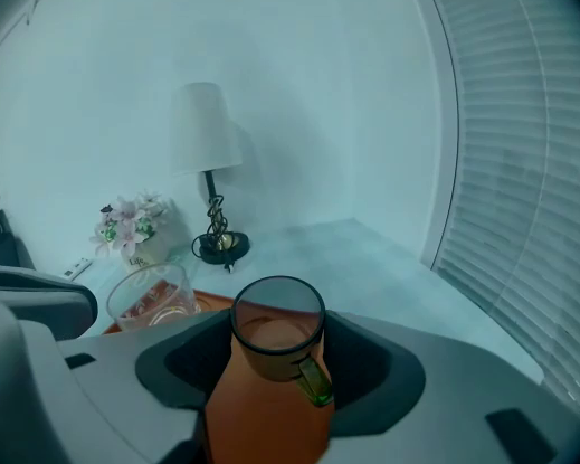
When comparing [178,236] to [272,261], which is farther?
[178,236]

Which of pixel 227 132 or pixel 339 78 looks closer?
pixel 227 132

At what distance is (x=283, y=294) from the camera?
0.326 ft

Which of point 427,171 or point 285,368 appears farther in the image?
point 427,171

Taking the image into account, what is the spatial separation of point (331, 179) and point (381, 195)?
153 millimetres

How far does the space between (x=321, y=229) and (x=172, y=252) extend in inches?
17.21

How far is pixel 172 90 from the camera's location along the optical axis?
0.29 m

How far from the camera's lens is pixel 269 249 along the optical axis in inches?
16.10

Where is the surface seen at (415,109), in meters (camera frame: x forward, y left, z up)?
(0.256, -0.257, 0.248)

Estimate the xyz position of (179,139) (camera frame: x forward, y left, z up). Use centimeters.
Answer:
(25.7, 20.6, 17.6)

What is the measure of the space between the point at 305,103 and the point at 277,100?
0.08 metres

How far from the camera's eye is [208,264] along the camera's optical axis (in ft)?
1.19

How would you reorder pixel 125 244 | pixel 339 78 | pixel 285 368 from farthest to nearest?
1. pixel 339 78
2. pixel 125 244
3. pixel 285 368

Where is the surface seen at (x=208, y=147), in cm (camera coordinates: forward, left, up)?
(27.2, 14.9, 15.8)

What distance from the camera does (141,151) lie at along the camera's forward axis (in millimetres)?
328

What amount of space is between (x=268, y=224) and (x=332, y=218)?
0.677 feet

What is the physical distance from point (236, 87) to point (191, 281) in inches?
18.62

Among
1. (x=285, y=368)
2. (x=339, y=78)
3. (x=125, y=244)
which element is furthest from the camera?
(x=339, y=78)

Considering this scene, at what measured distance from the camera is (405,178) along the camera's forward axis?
1.095ft

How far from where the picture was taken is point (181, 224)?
0.43 m

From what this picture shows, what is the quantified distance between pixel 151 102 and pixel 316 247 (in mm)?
569

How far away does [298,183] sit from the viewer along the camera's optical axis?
474 millimetres

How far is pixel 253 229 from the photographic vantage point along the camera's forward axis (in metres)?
0.49
